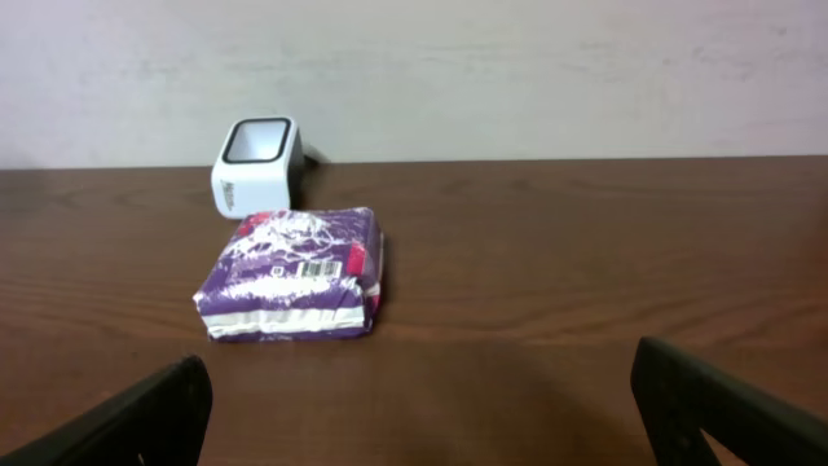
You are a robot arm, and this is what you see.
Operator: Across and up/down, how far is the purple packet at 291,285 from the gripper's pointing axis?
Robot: Left: 8.6 cm, then down: 8.9 cm
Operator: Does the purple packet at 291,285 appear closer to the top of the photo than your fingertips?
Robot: Yes
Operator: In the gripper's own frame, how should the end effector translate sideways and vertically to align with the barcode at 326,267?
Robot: Left: 6.3 cm, then down: 8.3 cm
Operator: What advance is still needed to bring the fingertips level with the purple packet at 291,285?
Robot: 18.6 cm
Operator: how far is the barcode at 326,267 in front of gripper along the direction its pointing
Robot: 20.1 cm
